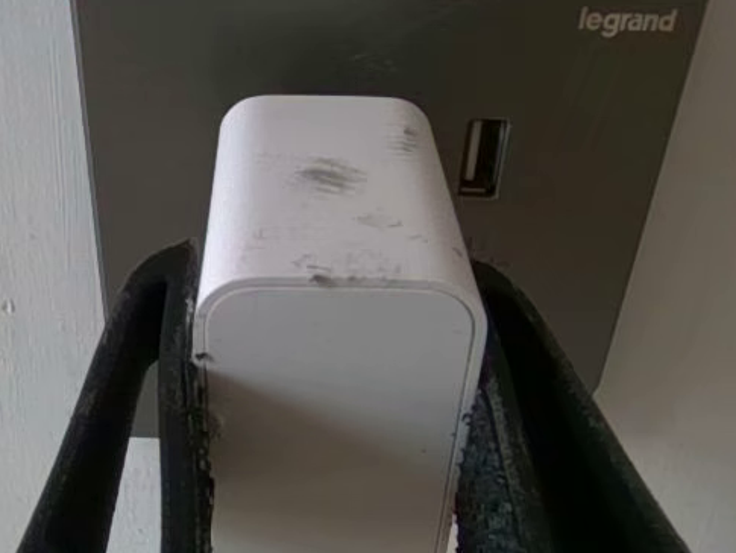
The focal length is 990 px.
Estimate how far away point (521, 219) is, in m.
0.147
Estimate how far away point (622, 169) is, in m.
0.142
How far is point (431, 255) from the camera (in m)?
0.102
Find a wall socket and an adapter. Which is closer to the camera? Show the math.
Wall socket: pixel (598, 142), depth ≈ 13.9 cm
Adapter: pixel (331, 369), depth ≈ 10.5 cm
Compare the depths: 10.5 < 13.9
Closer: adapter
